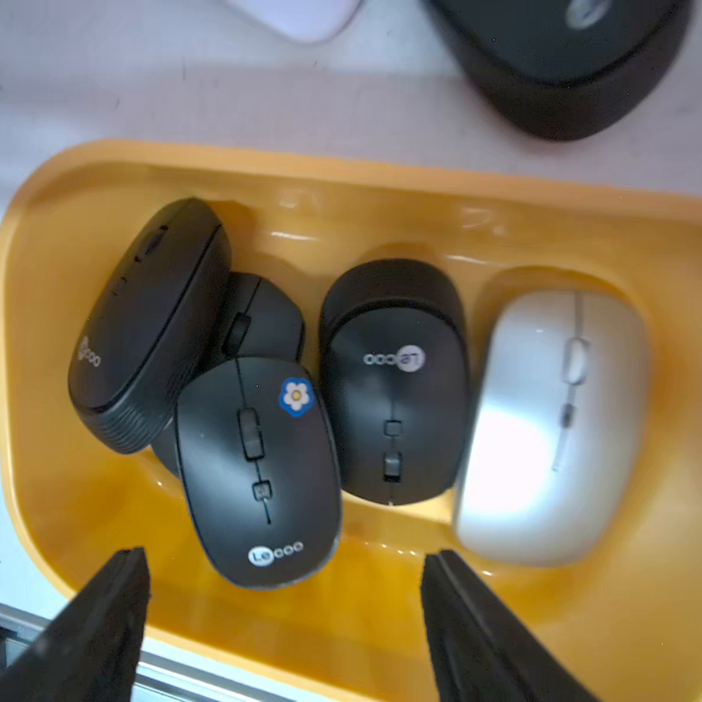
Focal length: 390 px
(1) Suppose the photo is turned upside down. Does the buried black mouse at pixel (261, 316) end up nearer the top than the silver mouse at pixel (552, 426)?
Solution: no
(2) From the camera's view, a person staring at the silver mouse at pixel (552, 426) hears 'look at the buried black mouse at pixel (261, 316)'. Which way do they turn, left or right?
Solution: left
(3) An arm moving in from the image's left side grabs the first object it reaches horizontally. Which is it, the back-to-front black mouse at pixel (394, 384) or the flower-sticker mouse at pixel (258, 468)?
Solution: the flower-sticker mouse
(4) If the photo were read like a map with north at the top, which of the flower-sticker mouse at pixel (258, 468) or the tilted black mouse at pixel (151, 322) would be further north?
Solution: the tilted black mouse
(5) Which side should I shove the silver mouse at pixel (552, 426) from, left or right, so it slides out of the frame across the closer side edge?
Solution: left
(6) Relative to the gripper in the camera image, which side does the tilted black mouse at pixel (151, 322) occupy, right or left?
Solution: left
